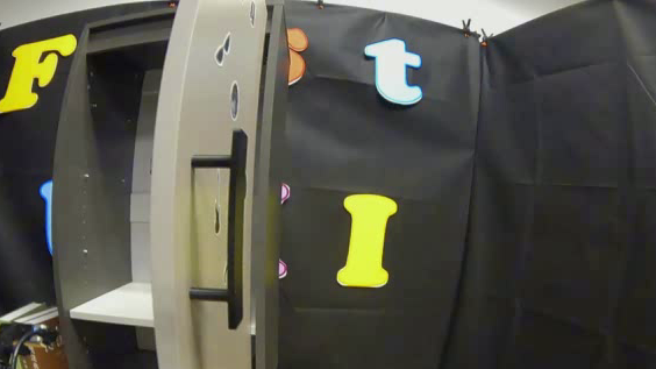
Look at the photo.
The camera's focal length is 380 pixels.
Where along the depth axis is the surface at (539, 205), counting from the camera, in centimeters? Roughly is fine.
about 84 centimeters

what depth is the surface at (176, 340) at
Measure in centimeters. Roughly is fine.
about 18 centimeters

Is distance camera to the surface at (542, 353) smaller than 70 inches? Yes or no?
yes

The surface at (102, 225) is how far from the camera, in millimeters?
about 620 millimeters

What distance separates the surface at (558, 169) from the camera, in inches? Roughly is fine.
about 31 inches

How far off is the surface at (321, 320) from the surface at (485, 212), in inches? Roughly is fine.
about 23 inches

